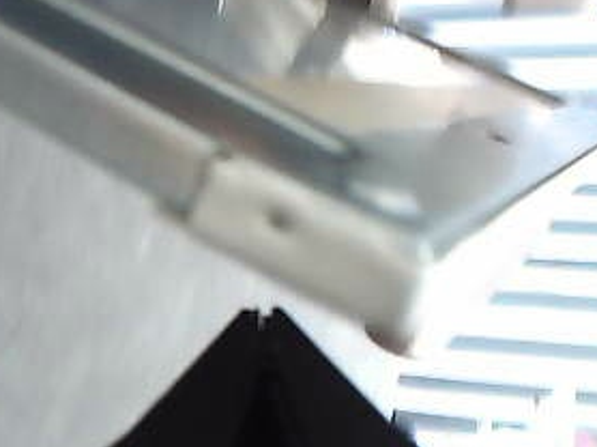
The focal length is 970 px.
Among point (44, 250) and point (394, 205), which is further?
point (44, 250)

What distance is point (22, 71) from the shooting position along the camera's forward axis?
131mm

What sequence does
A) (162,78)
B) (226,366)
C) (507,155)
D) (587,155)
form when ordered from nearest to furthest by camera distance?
(226,366) < (162,78) < (507,155) < (587,155)

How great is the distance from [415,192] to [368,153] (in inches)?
0.48

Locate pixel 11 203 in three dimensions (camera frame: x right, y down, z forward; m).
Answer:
(-0.092, -0.007, 0.311)

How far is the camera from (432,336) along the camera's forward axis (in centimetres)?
12.3

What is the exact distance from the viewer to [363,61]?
0.842 feet

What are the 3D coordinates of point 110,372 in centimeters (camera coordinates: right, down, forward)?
(-7.2, 5.7, 37.7)

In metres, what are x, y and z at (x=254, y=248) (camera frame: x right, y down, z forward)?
(-0.006, 0.003, 0.124)

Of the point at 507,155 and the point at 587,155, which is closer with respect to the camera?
the point at 507,155

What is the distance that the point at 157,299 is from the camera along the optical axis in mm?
409

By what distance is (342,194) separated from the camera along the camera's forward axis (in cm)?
12.6

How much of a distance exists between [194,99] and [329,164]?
21 millimetres

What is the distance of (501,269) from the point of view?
151 millimetres

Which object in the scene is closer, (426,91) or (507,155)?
(507,155)

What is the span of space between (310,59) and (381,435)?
0.504 ft

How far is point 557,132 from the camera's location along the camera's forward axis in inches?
9.38

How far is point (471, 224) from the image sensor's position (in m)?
0.137

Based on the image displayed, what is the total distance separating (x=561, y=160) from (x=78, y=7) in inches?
4.33

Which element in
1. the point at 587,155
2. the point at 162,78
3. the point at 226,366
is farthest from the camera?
the point at 587,155

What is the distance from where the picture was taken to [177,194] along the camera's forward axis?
0.126 metres

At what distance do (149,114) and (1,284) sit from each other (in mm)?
201
